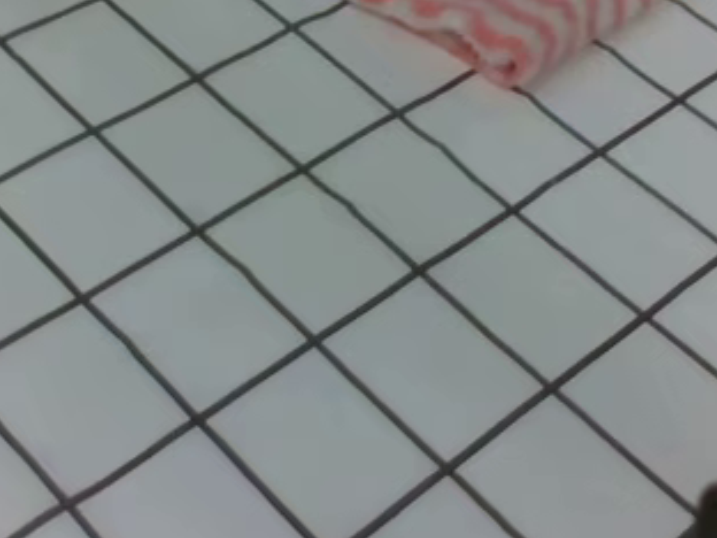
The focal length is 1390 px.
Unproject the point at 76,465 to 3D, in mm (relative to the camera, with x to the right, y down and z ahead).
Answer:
(-67, 47, 331)

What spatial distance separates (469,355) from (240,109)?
104 mm

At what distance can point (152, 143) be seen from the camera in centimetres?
39.8

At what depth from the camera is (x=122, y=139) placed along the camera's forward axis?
0.397 metres

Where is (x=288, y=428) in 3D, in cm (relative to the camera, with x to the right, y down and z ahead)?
(-1.7, 4.0, 34.9)

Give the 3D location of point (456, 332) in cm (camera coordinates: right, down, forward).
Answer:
(2.6, 1.7, 37.7)

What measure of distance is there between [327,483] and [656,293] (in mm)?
115

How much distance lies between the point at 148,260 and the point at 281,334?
0.136 ft

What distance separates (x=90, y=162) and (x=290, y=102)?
66 mm

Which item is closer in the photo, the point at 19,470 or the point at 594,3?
the point at 19,470

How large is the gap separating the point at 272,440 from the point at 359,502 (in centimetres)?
2.6

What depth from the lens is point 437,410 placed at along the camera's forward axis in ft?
1.181

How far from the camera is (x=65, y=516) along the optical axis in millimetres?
321

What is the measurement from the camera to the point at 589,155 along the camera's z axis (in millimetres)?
426

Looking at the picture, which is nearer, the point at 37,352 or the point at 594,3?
the point at 37,352

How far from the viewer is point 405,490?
0.344m

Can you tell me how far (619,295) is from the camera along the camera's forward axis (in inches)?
15.52

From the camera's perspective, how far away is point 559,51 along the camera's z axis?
0.443 meters

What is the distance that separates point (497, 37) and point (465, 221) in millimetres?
65

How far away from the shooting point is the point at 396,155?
41.4cm
